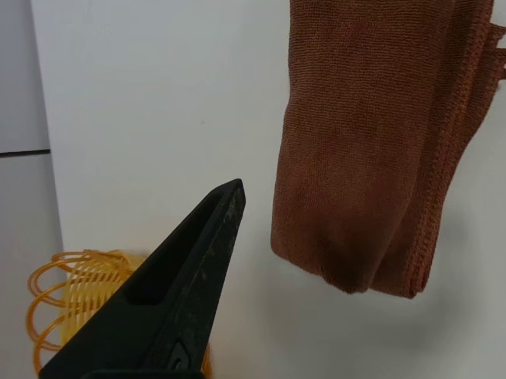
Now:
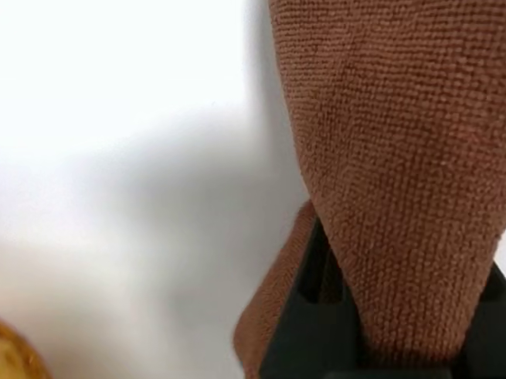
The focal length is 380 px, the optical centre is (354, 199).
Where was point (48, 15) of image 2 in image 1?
[206, 76]
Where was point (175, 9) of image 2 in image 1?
[269, 58]
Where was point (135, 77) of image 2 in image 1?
[250, 101]
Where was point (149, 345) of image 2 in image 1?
[263, 280]
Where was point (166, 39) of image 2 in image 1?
[265, 76]
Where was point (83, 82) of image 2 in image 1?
[223, 109]
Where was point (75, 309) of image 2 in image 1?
hidden
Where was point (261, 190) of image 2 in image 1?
hidden
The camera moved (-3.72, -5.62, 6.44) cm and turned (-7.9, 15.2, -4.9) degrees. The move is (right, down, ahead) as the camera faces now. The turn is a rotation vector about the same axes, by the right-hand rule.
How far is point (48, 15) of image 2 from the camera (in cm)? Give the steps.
Match in image 1: (206, 76)
Lens distortion: small
With the camera's turn undone = (206, 76) rotated by (7.9, -15.2, 4.9) degrees = (75, -31)
Shift in y = -31 − 15 = -46 px
Pixels from centre = -31 − 199 = -230 px
Depth = (focal length × move down − pixels from centre × move ahead) ÷ shift = (380 × (-5.62) − (-230) × 6.44) ÷ (-46) = (-2135.6 − (-1481.2)) ÷ (-46) = -654.4 ÷ (-46) = 14.2 cm
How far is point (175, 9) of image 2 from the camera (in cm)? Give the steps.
Match in image 1: (269, 58)
Lens distortion: small
With the camera's turn undone = (269, 58) rotated by (7.9, -15.2, 4.9) degrees = (161, -37)
Shift in y = -37 − 9 = -46 px
Pixels from centre = -37 − 199 = -236 px
Depth = (focal length × move down − pixels from centre × move ahead) ÷ shift = (380 × (-5.62) − (-236) × 6.44) ÷ (-46) = (-2135.6 − (-1519.84)) ÷ (-46) = -615.76 ÷ (-46) = 13.4 cm
